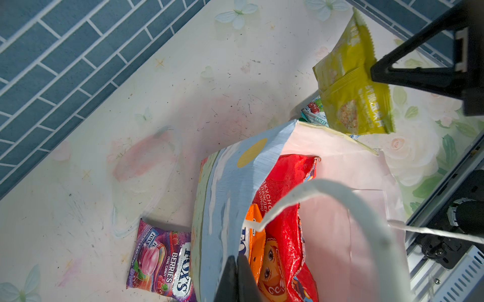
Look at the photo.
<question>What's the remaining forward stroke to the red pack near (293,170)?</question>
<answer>123 mm</answer>
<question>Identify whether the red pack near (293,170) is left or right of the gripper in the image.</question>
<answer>right</answer>
